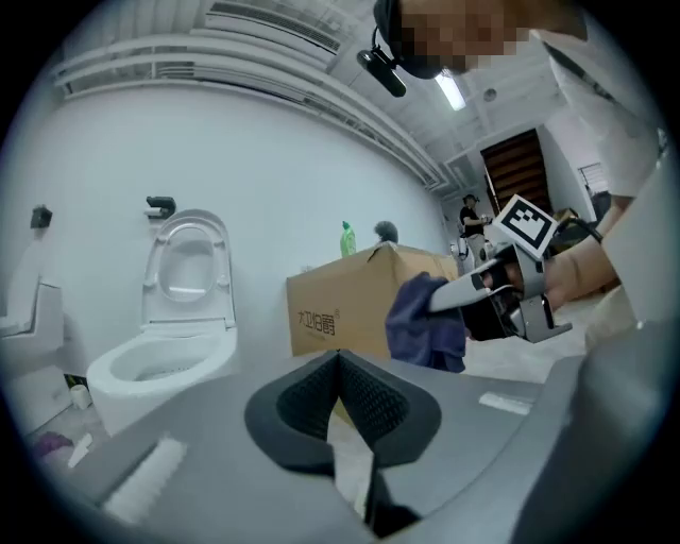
Input: please estimate depth for the cloth at <424, 318>
I need it in inches. No need to be exact.
Output: 6
Input: Estimate how far point <390, 135> lies from the green bottle at <347, 239> in the physical scene. I need it in inches. No need to be exact.
Output: 83
Input: What distance is point <265, 149> from the camera at? I need it in inches. No need to be exact.
Output: 42
